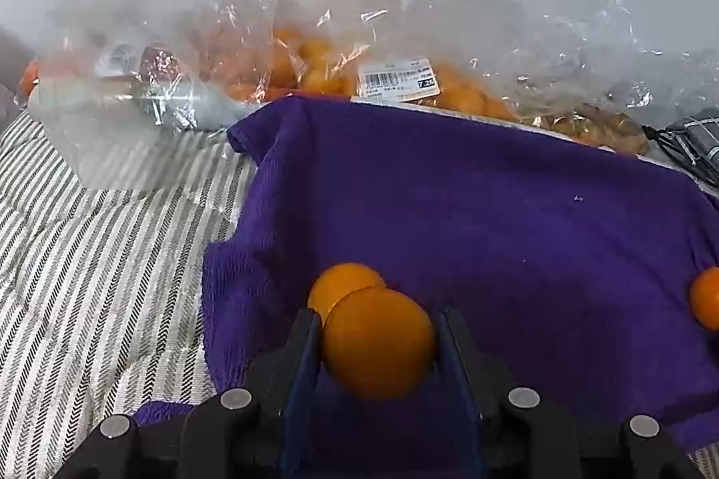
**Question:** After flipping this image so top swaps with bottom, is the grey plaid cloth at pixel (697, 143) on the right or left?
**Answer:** Right

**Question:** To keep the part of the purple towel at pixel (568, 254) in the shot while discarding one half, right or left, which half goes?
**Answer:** Left

